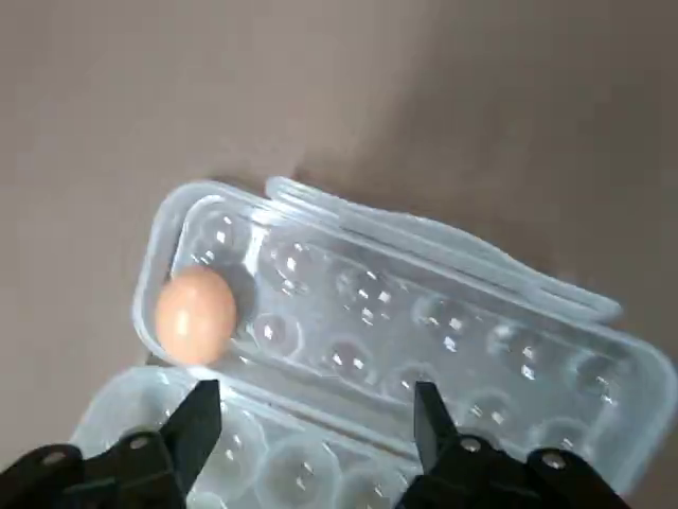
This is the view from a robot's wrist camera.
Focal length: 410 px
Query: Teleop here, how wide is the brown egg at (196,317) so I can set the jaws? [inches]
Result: 1.6in
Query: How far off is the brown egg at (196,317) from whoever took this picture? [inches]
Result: 8.5in
